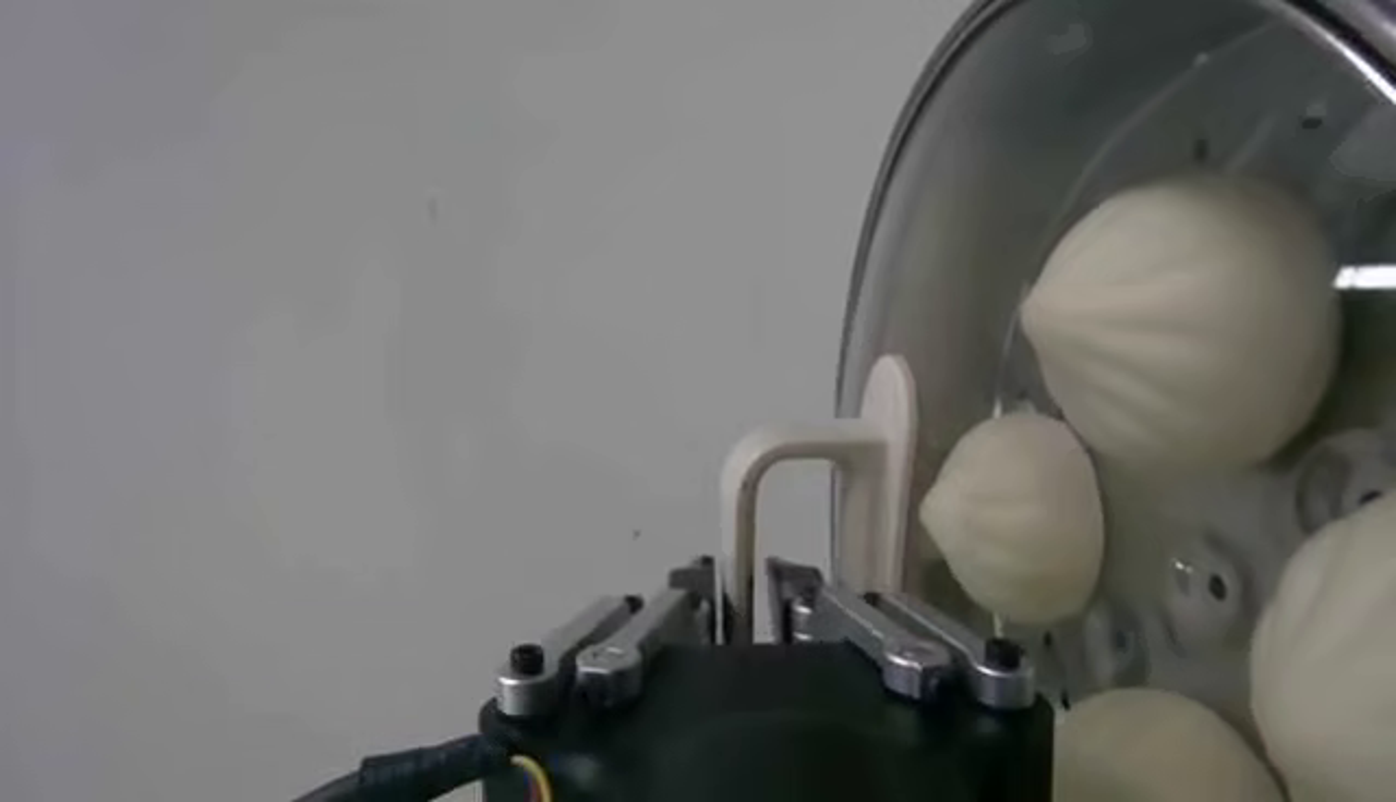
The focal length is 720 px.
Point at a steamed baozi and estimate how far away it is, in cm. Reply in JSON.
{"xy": [1181, 308], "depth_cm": 15.9}
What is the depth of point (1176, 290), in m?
0.160
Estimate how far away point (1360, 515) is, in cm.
12.6
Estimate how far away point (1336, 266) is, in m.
0.160
